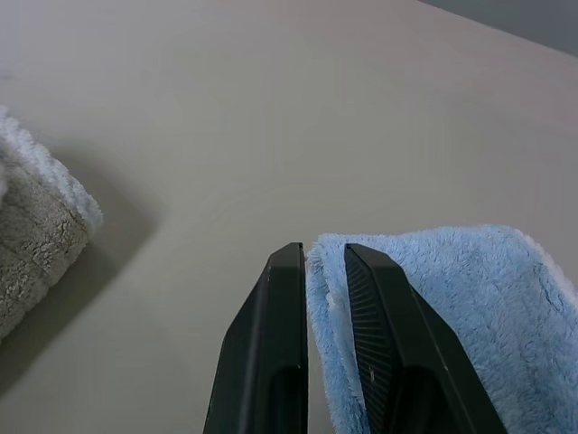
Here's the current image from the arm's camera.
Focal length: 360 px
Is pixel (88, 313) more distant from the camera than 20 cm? No
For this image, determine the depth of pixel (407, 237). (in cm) Roughly 10.8 cm from the viewpoint.
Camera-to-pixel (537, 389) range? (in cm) Roughly 9.2 cm.
